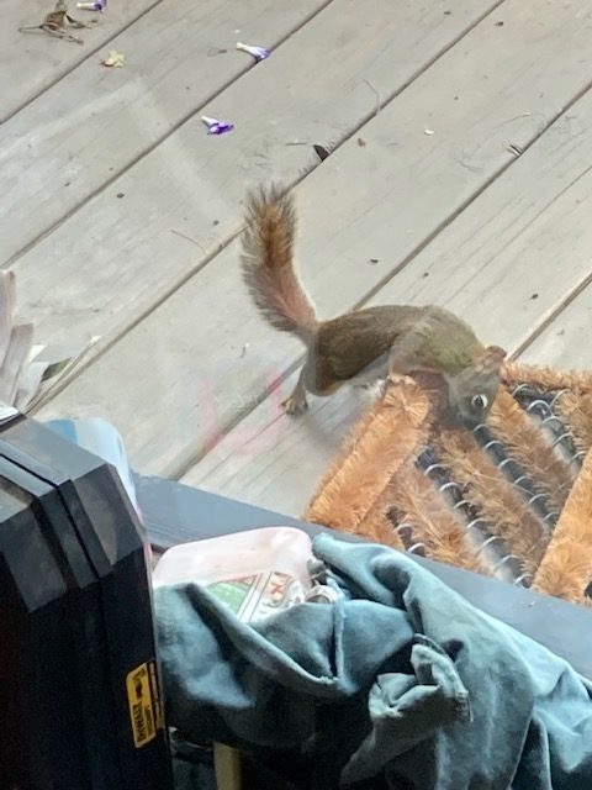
(1) What's the distance from my viewpoint to the squirrel?
Options: 5.2 ft | 10.0 ft
Solution: 5.2 ft
